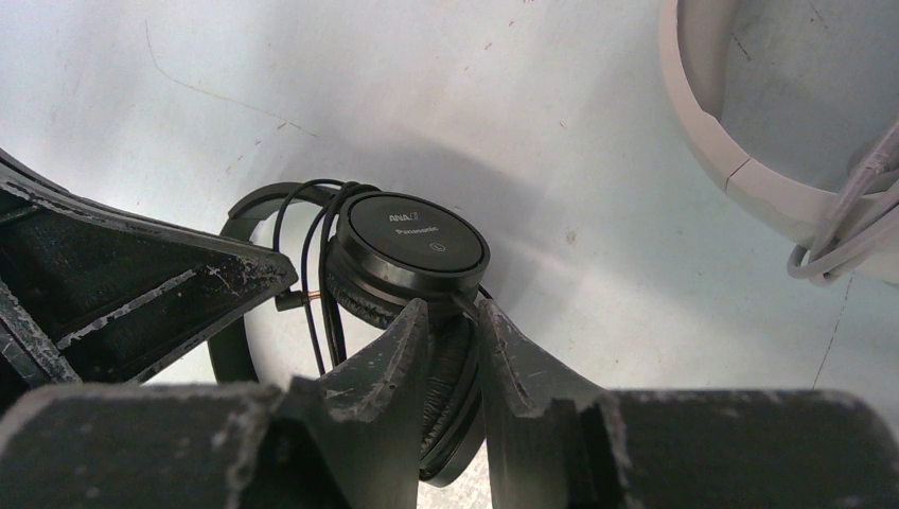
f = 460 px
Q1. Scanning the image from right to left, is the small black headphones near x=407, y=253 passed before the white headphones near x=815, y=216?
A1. no

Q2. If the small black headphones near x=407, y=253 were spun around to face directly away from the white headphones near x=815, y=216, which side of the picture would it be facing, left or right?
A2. left

